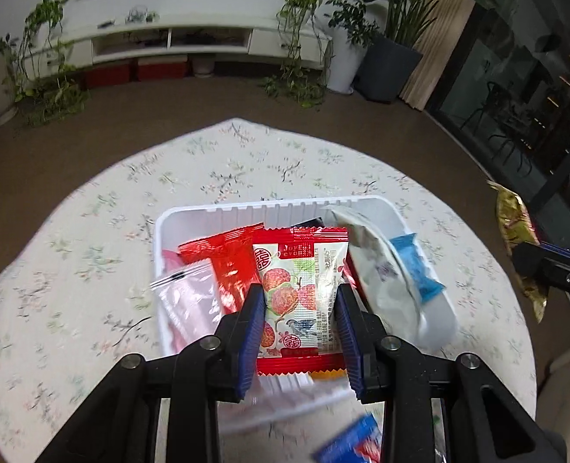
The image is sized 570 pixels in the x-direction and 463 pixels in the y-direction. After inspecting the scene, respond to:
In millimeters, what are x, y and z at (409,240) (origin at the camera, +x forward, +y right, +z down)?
(286, 143, 11)

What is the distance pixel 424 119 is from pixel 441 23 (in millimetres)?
949

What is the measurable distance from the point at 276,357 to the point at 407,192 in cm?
40.0

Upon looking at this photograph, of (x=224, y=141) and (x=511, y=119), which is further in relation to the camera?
(x=511, y=119)

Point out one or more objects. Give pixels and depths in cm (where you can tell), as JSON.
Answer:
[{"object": "gold packet", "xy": [516, 228]}, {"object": "white tray", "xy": [265, 208], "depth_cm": 29.1}, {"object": "red-and-white lychee snack packet", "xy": [301, 289], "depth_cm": 12.3}, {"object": "round table", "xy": [69, 249], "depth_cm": 23.1}, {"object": "blue packet", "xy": [355, 453], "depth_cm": 16.4}]

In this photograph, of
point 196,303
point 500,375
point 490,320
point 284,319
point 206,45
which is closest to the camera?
point 284,319

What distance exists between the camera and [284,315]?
0.390 feet

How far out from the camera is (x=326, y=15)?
4.716 ft

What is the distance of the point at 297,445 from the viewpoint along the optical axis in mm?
176

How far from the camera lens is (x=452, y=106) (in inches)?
84.40

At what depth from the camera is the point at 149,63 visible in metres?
1.328

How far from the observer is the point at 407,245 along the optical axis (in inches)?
11.03

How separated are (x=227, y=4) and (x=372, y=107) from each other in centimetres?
133.4

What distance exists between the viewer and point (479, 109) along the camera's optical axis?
1.933 metres

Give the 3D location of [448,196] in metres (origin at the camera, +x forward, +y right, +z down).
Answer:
(1.376, 0.969, -0.208)

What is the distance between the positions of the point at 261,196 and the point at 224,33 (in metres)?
1.716

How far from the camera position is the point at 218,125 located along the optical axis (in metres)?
0.413

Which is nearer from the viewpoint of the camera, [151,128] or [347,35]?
[151,128]
